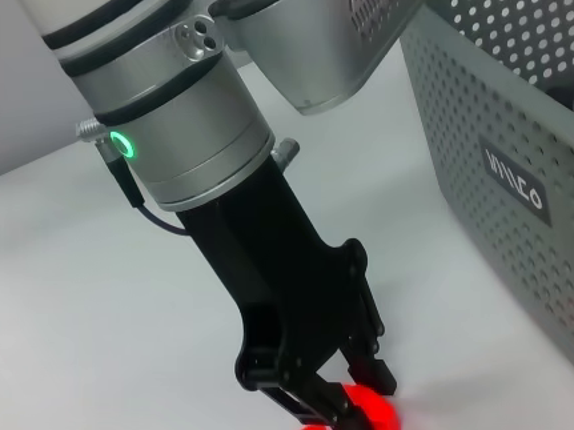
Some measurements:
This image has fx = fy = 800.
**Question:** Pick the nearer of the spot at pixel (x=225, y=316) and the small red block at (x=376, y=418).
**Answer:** The small red block at (x=376, y=418).

